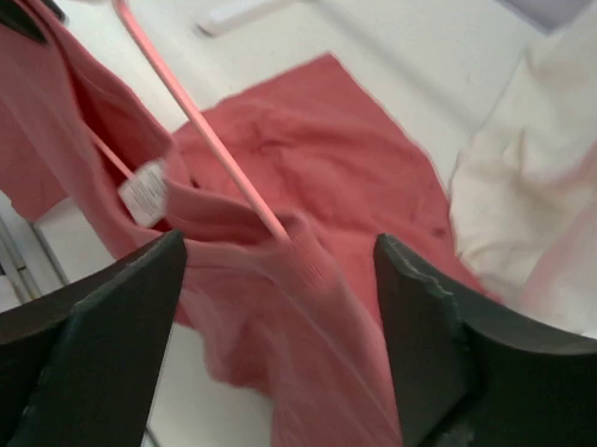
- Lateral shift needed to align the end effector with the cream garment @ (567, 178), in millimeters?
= 206 to the right
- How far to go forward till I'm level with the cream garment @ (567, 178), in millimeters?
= 145
